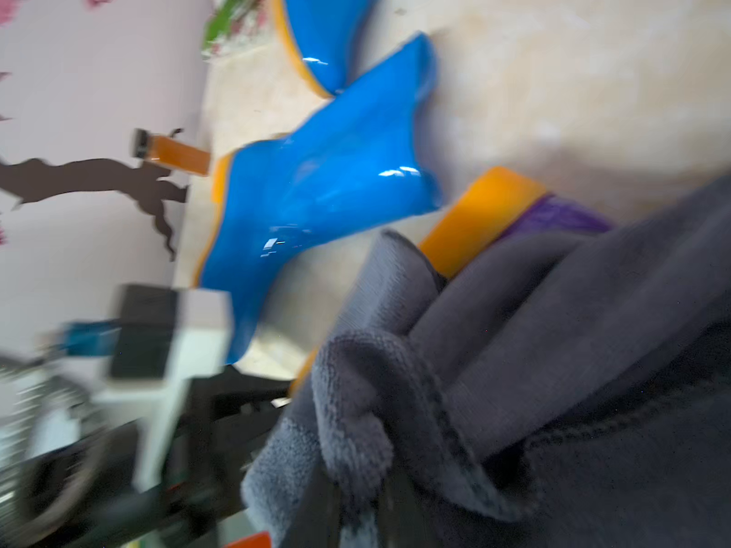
1. I need to know which is nearer the camera, the spot at (170, 59) or the spot at (28, 249).
The spot at (28, 249), I think.
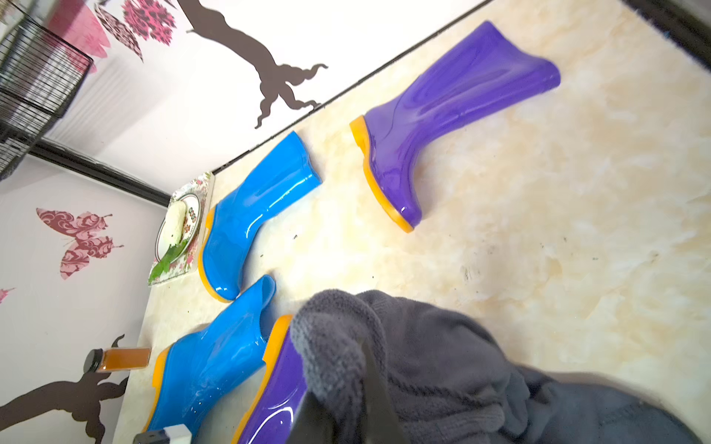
2. I need to know which is nearer the camera, the spot at (551, 179) or the spot at (236, 51).
The spot at (551, 179), I think.
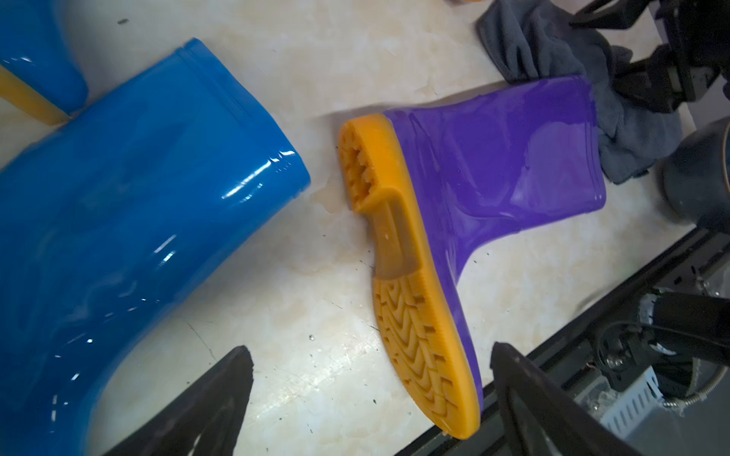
3. I need to know which is nearer the camera, the spot at (338, 294) or the spot at (579, 143).
The spot at (338, 294), I think.
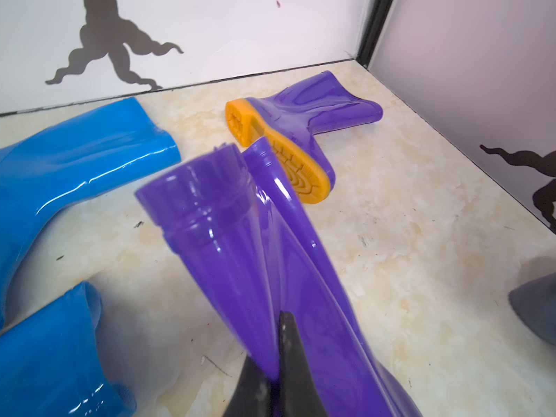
4. I need to know which is nearer the camera, the spot at (376, 245) or the spot at (79, 47).
The spot at (376, 245), I think.
